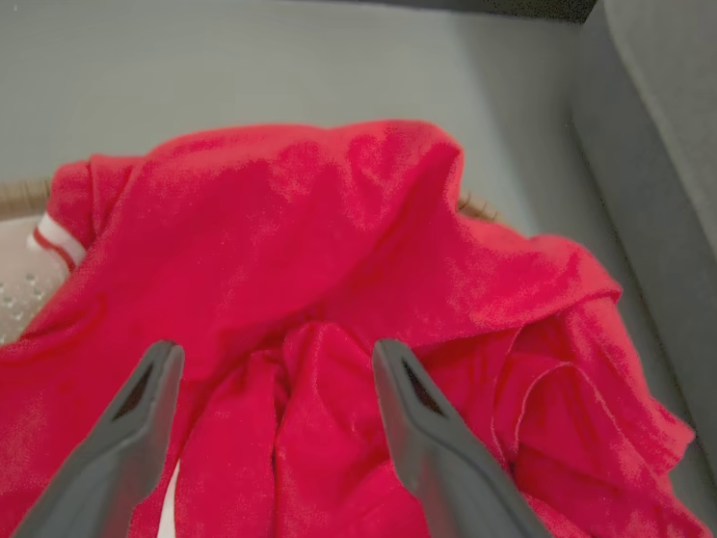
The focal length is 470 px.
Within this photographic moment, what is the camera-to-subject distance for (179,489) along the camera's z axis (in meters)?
0.173

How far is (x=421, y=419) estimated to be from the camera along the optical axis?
83 millimetres

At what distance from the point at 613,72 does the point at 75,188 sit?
425 mm

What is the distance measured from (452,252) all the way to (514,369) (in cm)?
5.5

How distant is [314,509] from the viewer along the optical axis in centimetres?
18.3

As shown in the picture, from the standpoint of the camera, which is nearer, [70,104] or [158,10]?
[70,104]

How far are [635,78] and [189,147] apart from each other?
0.377m

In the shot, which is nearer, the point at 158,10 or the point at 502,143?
the point at 158,10

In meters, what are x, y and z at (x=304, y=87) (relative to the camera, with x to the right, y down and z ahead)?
(-0.048, -0.155, 0.418)

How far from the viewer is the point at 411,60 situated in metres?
0.487

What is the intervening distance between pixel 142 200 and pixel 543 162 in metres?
0.449

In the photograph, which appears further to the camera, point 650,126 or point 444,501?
point 650,126

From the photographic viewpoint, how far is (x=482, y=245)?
0.657 ft

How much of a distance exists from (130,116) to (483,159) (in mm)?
319

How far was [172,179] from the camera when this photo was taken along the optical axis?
16.5 cm

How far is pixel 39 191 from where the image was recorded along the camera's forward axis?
16.6 cm

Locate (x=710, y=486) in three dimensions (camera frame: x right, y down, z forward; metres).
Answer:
(0.309, 0.193, 0.451)

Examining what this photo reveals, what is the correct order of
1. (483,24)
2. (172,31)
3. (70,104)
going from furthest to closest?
1. (483,24)
2. (172,31)
3. (70,104)

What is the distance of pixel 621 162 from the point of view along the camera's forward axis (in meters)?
0.444

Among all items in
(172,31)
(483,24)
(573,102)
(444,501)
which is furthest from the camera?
(483,24)

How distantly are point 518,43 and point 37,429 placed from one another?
23.10 inches

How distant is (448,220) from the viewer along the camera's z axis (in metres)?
0.199

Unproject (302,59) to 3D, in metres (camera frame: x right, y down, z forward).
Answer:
(-0.050, -0.182, 0.427)
